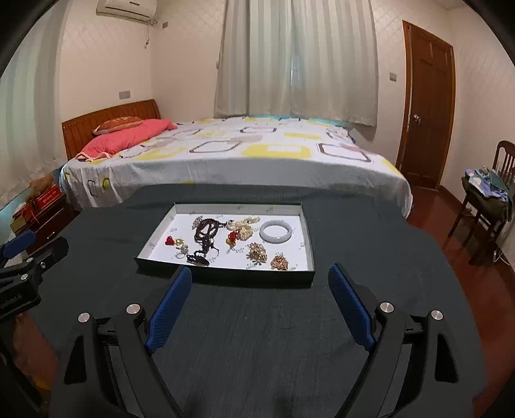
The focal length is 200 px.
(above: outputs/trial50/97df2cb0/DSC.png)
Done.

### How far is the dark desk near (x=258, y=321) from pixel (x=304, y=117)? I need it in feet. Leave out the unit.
6.2

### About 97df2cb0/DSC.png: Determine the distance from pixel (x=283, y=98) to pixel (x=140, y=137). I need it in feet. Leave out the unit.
4.3

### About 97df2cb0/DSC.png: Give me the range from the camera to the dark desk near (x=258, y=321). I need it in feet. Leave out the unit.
0.8

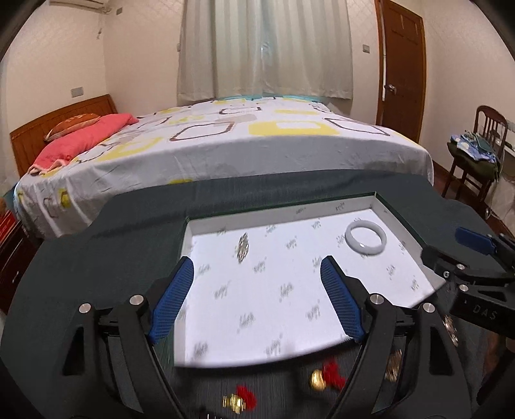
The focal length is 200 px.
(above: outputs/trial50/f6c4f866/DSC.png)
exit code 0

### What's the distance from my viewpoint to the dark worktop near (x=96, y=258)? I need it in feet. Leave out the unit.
0.8

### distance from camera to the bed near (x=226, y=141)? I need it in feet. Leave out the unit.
1.6

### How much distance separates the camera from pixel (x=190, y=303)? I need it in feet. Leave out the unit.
0.7

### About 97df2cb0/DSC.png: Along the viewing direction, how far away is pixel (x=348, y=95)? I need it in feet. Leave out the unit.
4.9

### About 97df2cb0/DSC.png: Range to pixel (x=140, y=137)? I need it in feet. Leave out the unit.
4.0

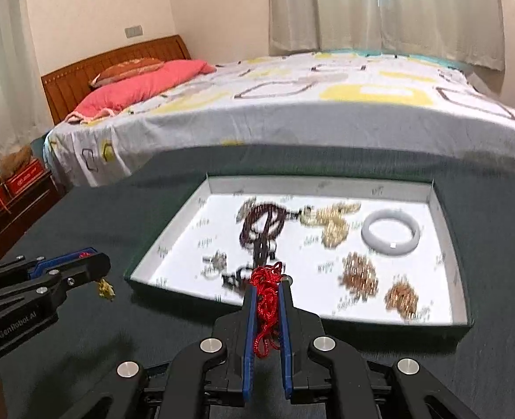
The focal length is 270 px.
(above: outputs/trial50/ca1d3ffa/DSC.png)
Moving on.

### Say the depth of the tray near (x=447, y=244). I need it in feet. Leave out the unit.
0.7

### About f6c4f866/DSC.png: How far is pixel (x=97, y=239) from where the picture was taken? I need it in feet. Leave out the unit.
1.0

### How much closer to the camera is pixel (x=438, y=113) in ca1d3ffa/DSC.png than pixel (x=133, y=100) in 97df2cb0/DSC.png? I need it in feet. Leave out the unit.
3.8

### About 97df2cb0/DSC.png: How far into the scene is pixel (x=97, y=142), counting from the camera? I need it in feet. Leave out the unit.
3.3

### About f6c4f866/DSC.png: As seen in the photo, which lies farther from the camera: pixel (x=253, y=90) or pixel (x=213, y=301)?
pixel (x=253, y=90)

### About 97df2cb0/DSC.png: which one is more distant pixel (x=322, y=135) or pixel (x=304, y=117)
pixel (x=304, y=117)

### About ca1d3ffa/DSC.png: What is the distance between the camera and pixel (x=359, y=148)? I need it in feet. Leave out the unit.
1.6

